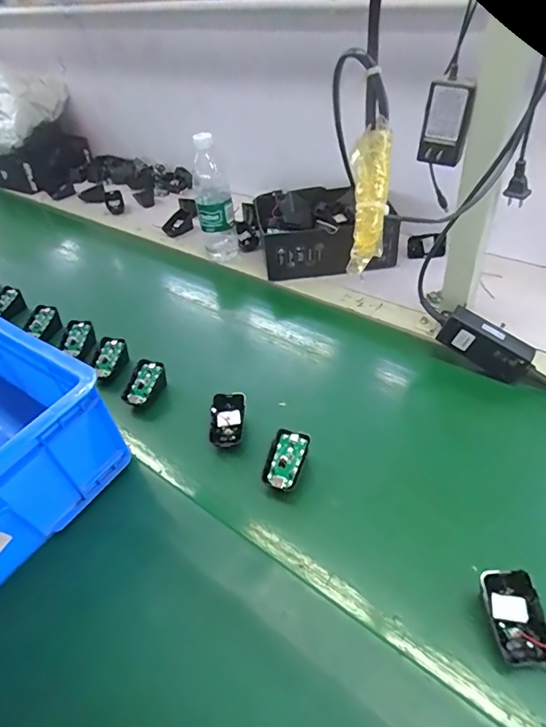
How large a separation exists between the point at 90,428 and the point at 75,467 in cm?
4.5

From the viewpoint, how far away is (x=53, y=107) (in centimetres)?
147.7

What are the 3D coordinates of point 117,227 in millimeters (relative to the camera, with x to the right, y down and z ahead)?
(-399, -350, 1214)

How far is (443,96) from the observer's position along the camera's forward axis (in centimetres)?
51.4

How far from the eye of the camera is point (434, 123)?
53.4 cm

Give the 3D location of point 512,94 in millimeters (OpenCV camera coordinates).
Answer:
(275, -309, 546)

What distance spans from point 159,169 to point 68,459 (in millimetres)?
1009

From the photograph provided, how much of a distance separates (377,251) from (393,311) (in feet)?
1.74

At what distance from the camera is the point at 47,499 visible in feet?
1.63

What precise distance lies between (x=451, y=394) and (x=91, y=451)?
493 millimetres

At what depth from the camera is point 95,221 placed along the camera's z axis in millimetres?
1200

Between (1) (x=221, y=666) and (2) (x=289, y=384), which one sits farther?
(2) (x=289, y=384)

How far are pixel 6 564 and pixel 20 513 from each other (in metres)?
0.06

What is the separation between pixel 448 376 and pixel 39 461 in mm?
545

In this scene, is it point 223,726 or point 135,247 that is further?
point 135,247

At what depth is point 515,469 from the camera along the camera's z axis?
625 millimetres

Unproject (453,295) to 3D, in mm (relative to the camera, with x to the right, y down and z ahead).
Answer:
(243, -92, 637)

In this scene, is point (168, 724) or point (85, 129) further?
point (85, 129)

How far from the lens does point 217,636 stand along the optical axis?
433mm

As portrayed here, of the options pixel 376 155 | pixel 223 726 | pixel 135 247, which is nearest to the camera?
pixel 376 155

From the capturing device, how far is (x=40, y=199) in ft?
4.26

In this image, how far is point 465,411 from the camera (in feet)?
2.22

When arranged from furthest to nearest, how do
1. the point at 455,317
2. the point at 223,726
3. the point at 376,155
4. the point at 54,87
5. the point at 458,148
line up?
the point at 54,87 > the point at 455,317 > the point at 458,148 > the point at 223,726 > the point at 376,155
